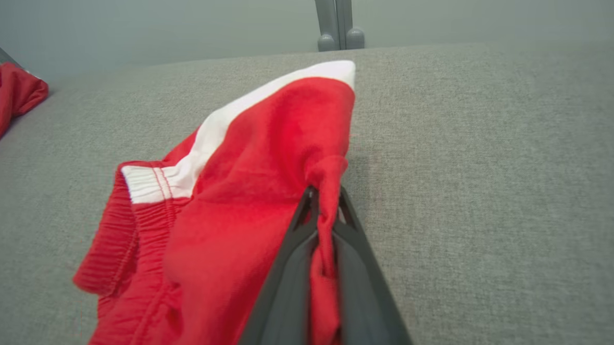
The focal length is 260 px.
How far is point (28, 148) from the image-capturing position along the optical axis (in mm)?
274

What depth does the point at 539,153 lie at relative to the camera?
16.2cm

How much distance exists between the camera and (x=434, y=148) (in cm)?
17.6

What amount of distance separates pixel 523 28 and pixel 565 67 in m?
0.36

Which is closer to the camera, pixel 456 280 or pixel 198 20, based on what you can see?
pixel 456 280

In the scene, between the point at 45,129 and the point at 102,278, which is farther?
the point at 45,129

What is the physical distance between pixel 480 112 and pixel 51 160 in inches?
15.34

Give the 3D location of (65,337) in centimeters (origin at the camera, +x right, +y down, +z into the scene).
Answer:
(-14.5, 9.9, 15.0)

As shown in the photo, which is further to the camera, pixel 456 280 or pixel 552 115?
pixel 552 115

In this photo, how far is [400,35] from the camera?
1.670 feet

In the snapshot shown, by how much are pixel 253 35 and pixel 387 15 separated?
0.28 metres

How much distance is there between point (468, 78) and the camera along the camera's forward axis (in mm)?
213

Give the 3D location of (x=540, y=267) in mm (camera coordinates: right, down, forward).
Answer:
(121, 50, 126)

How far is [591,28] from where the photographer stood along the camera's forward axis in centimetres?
43.3

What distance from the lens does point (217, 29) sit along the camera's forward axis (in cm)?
55.1

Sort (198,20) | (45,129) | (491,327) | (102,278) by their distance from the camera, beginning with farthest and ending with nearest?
(198,20)
(45,129)
(102,278)
(491,327)

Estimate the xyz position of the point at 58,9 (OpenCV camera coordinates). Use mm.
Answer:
(-555, -365, 550)

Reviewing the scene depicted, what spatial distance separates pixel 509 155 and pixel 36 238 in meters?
0.35

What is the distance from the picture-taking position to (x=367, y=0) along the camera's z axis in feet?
1.53

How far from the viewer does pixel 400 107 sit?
0.669 ft

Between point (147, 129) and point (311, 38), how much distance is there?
41.4cm

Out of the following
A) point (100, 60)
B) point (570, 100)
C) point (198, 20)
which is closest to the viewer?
point (570, 100)

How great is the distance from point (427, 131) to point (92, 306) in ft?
0.82
